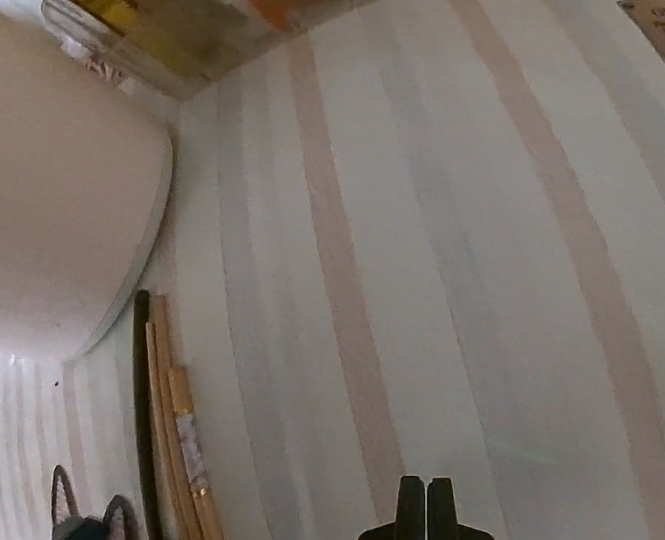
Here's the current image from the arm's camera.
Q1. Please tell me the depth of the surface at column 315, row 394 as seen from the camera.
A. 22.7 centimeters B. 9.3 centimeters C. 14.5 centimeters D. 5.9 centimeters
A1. C

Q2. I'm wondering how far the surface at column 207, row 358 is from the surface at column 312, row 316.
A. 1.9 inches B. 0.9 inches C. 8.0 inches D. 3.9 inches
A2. A

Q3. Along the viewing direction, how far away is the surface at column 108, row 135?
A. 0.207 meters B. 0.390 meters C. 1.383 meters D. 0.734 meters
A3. A

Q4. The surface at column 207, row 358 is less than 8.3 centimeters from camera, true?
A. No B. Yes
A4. A

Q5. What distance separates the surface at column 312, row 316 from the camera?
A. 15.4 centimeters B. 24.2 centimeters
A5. A

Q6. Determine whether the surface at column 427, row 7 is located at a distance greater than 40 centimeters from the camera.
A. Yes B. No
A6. B

